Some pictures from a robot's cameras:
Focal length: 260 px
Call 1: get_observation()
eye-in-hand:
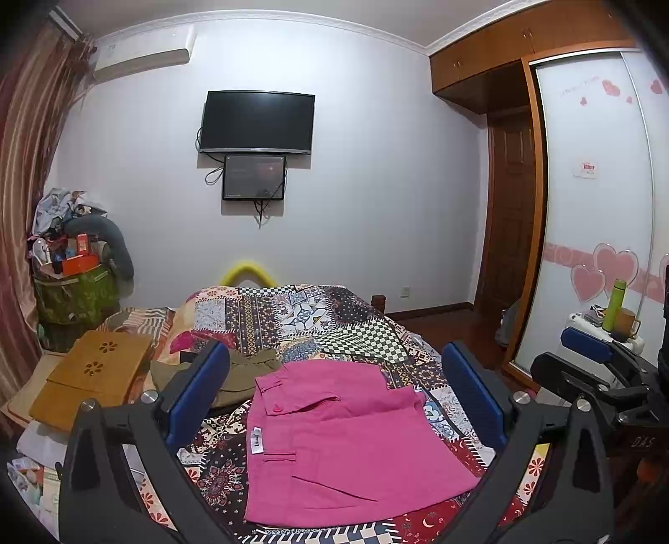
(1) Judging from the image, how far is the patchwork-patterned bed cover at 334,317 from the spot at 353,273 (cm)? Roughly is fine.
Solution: About 106 centimetres
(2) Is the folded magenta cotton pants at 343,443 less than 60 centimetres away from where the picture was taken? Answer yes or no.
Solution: Yes
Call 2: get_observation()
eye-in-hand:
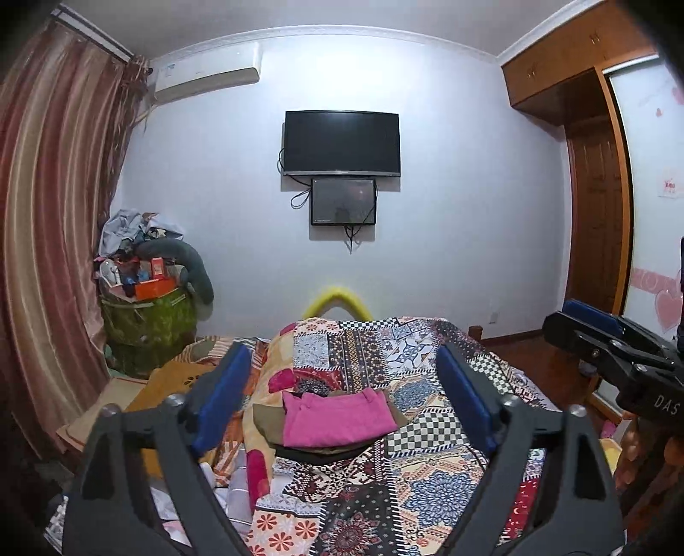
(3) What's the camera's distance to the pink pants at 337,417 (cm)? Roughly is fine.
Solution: About 55 centimetres
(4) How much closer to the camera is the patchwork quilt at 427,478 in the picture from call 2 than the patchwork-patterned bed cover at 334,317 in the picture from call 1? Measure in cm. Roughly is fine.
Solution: 55 centimetres
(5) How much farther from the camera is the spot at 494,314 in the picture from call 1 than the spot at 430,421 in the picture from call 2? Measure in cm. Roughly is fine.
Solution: 160 centimetres
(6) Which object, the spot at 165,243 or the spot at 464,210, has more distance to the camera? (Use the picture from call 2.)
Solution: The spot at 464,210
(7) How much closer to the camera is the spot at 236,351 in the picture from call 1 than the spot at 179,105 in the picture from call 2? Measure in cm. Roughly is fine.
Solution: 70 centimetres
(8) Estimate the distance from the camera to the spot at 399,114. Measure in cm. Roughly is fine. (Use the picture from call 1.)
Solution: About 173 centimetres
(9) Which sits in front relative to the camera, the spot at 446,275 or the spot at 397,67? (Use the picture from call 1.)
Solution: The spot at 397,67
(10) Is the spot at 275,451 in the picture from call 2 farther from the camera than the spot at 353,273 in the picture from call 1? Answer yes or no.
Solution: No
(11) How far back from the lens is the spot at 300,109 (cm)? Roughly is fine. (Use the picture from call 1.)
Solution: About 144 centimetres
